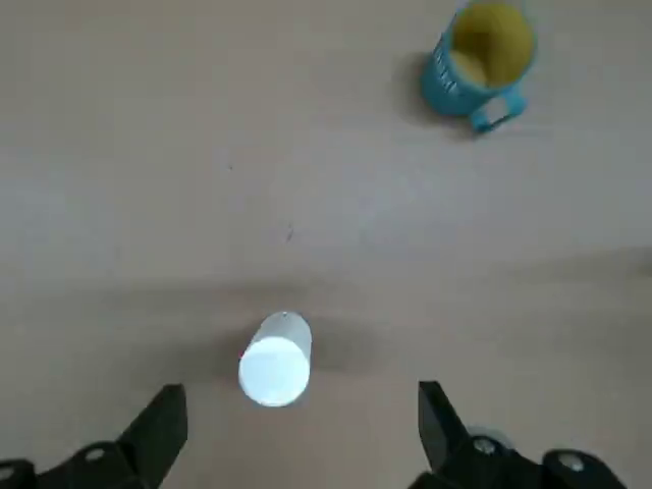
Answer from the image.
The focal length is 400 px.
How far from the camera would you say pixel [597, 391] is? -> around 0.470 m
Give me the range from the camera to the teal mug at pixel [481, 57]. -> around 0.415 m
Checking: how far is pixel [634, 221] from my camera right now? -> around 0.467 m
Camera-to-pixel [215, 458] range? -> around 0.460 m
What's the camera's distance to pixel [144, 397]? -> around 0.456 m
